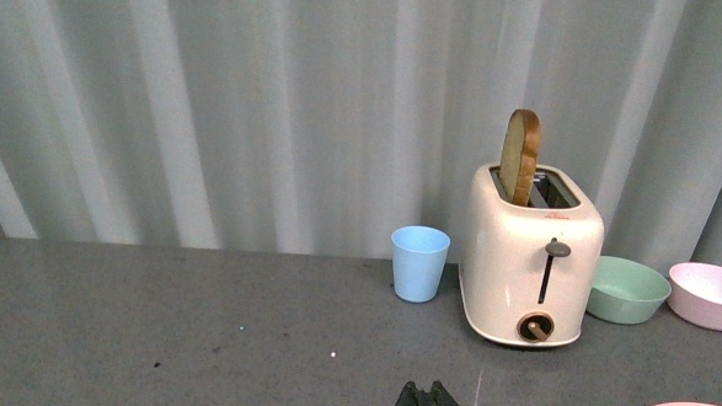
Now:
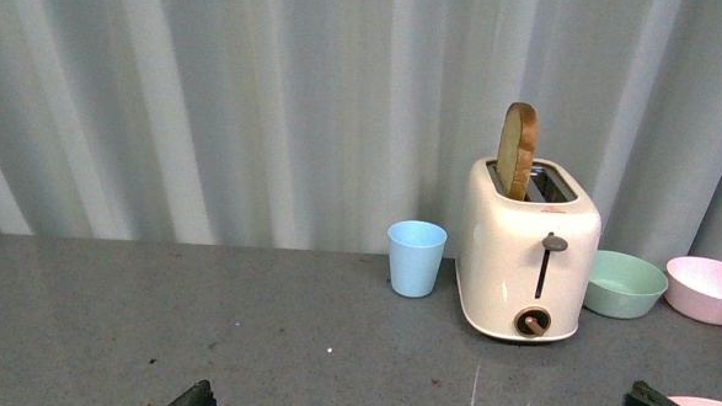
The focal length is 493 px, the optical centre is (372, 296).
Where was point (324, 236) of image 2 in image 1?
[327, 240]
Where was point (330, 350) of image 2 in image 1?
[333, 354]
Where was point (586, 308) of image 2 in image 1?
[588, 313]
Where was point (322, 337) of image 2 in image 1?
[326, 342]
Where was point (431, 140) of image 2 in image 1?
[434, 146]
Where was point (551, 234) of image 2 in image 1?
[554, 240]
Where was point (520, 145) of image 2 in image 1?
[524, 152]
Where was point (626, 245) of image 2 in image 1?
[629, 250]
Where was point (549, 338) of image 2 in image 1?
[552, 344]
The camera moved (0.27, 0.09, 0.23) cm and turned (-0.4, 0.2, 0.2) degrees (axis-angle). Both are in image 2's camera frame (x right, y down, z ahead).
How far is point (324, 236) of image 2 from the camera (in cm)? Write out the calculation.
In image 1: (327, 240)
Lens distortion: small
Corrected for the turn = (327, 240) rotated by (0.4, -0.2, -0.2) degrees = (325, 237)
Parallax in x = 325 − 324 = 1 px, too small to triangulate
Estimated depth ≈ 78.7 cm
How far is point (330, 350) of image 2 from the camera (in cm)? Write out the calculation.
In image 1: (333, 354)
Lens distortion: small
Corrected for the turn = (333, 354) rotated by (0.4, -0.2, -0.2) degrees = (331, 351)
Parallax in x = 331 − 330 = 1 px, too small to triangulate
Estimated depth ≈ 56.7 cm
